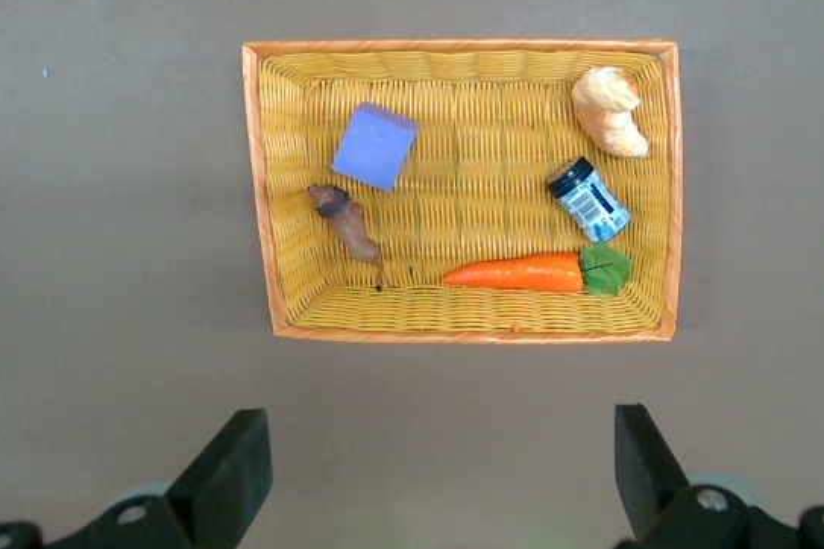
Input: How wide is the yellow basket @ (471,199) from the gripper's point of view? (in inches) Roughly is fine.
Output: 16
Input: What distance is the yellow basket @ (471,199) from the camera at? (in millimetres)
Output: 607
